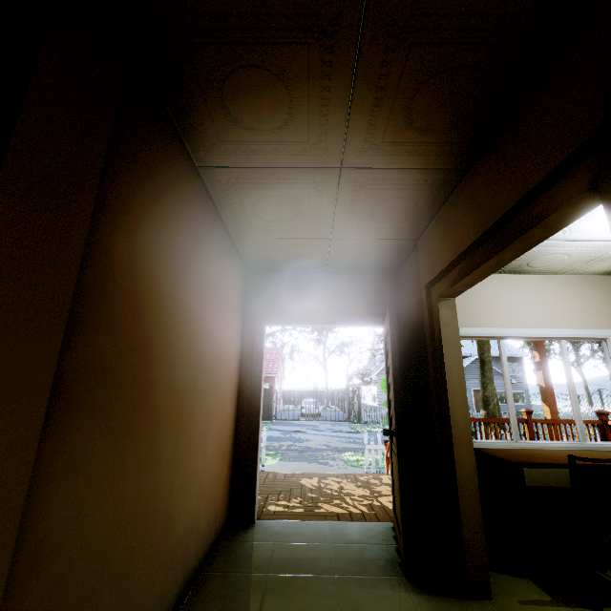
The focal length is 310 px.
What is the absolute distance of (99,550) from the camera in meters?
1.18

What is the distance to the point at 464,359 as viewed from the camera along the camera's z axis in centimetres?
3291

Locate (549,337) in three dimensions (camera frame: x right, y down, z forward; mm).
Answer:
(2941, 386, 3684)

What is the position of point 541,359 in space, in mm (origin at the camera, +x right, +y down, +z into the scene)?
(4937, 1127, 6383)

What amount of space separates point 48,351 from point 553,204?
79.2 inches

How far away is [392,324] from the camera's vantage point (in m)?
2.79

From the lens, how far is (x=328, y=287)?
3.87 metres

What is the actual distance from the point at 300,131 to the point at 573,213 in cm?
145

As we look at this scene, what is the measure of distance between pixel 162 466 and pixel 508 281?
4.18 metres

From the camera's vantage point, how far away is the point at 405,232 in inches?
115

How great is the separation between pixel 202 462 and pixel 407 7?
2885 millimetres

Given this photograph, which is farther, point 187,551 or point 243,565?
point 243,565

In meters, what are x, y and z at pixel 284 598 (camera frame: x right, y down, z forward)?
(-0.14, 1.95, 2.03)

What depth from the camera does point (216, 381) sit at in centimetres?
264

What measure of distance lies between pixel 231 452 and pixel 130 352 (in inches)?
89.1

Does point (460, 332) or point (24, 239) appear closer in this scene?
point (24, 239)

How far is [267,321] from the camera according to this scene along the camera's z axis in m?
3.74

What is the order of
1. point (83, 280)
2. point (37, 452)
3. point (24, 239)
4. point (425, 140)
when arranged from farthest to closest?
point (425, 140)
point (83, 280)
point (37, 452)
point (24, 239)

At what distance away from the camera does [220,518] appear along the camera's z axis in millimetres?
2807

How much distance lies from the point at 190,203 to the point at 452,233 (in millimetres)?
1889

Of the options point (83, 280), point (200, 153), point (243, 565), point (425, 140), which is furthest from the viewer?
point (243, 565)

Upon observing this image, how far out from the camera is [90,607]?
113cm

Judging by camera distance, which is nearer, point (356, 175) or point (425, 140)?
point (425, 140)
